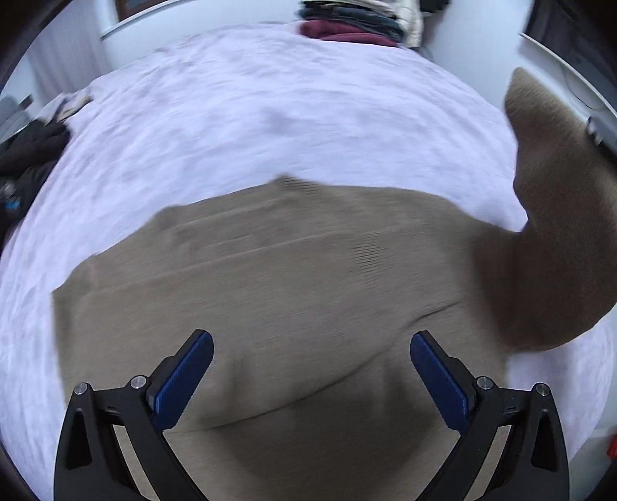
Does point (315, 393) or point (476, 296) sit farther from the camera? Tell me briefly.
I think point (476, 296).
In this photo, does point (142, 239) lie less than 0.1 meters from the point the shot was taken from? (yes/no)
no
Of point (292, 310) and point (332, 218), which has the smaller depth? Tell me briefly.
Point (292, 310), by the look of it.
